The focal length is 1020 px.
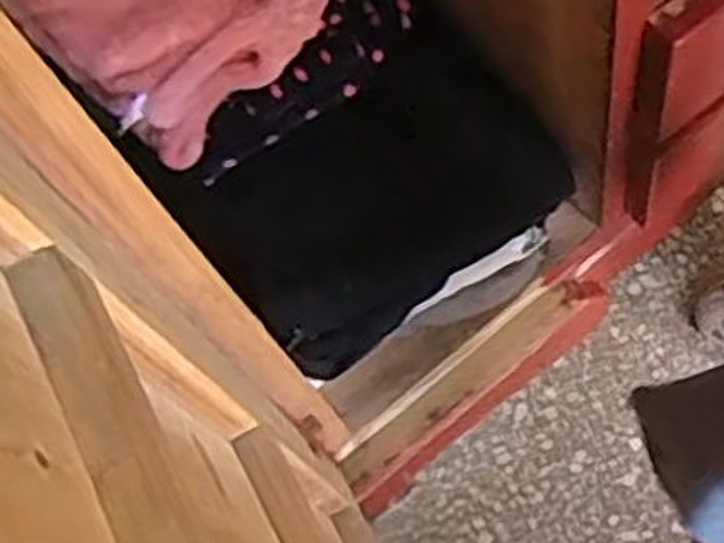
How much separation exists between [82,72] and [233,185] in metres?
0.135

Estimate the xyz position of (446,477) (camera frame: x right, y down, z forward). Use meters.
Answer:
(0.090, 0.210, 1.048)

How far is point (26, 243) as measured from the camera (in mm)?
376

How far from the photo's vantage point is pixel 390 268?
2.666 feet

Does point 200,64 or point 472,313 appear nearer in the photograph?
point 200,64

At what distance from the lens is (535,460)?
1044mm

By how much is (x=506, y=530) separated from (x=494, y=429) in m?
0.103

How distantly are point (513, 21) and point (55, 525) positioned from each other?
608 mm

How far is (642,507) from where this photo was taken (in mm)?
1005

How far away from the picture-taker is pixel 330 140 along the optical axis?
86.4 centimetres

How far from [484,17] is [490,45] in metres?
0.033

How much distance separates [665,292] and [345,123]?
0.429 metres

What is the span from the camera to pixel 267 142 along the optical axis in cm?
85.4

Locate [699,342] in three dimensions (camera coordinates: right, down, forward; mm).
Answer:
(363, 76, 1056)

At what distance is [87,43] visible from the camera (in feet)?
2.561

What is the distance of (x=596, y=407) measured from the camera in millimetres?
1053

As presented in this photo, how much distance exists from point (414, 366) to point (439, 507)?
21.3 centimetres

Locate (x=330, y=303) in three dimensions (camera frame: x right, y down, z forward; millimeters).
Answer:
(-19, 24, 796)

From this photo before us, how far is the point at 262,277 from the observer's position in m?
0.809

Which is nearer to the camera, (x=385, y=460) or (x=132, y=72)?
(x=132, y=72)
